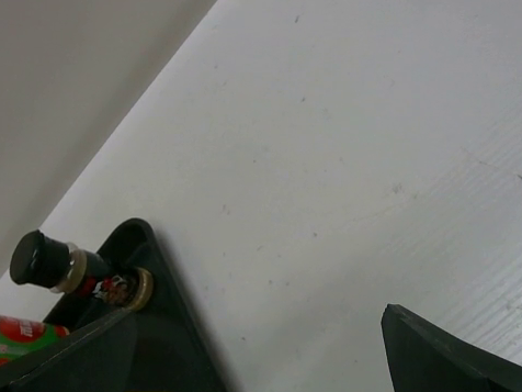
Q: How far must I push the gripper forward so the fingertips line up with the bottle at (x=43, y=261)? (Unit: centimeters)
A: That'd be 12 centimeters.
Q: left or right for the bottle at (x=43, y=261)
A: Left, as far as I can tell.
